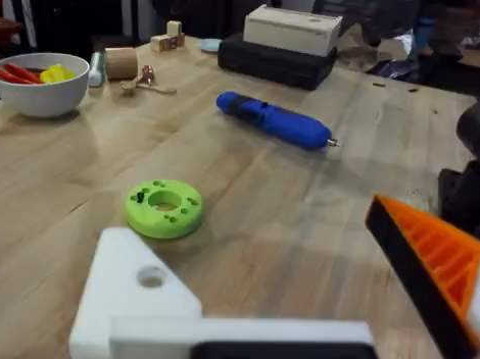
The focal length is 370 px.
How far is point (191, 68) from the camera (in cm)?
84.6
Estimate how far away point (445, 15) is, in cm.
152.9
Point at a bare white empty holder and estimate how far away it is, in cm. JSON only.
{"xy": [142, 296], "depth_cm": 12.7}
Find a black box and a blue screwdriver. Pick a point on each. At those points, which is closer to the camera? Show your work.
Black box: at (277, 61), depth ≈ 77.1 cm
Blue screwdriver: at (276, 120), depth ≈ 57.8 cm
Comparison: 57.8 < 77.1
Closer: blue screwdriver
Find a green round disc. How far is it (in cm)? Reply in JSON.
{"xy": [163, 207], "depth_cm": 43.7}
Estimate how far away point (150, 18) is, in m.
2.594
